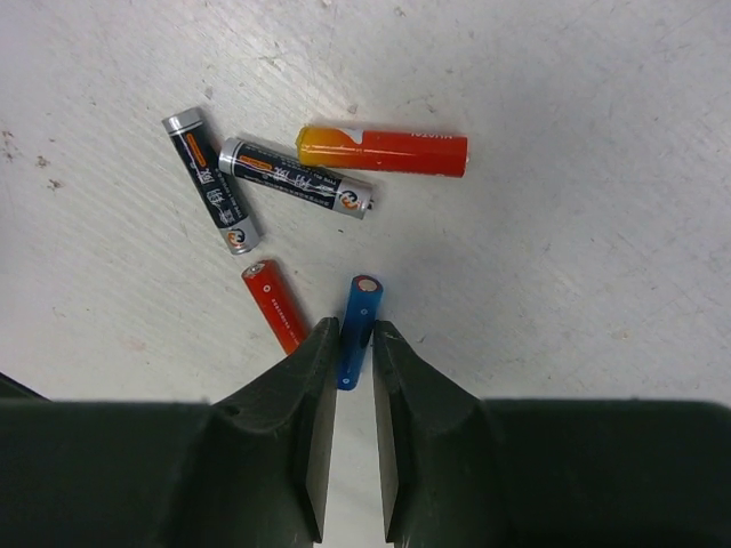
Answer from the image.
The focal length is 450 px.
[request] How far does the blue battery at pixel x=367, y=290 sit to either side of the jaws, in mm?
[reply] right: 4 millimeters
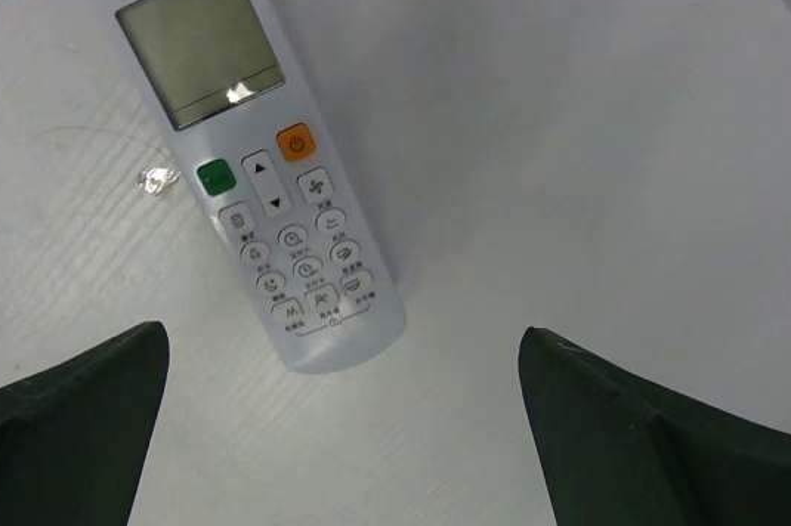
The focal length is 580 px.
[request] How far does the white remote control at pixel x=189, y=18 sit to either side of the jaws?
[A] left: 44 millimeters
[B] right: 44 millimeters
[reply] A
